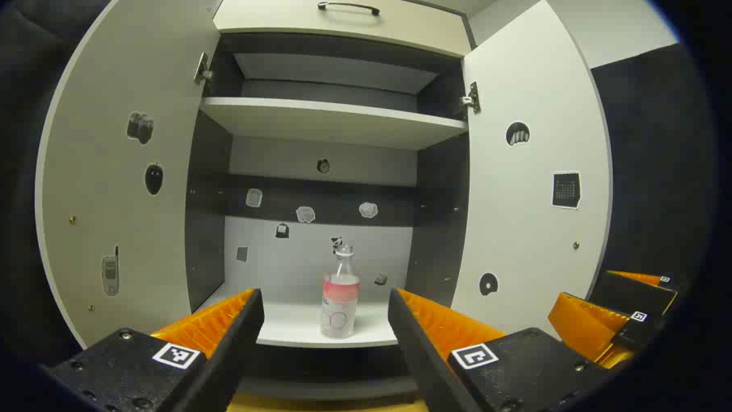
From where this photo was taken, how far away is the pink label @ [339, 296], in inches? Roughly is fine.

15

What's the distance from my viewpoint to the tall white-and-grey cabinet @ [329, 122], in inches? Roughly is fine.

18

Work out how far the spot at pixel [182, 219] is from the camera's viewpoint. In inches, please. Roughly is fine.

13

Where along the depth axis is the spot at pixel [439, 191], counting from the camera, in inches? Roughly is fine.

22

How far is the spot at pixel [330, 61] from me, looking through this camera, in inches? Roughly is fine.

19

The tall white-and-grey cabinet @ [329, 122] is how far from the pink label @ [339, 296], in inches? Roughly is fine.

14

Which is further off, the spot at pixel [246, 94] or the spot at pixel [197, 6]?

spot at pixel [246, 94]

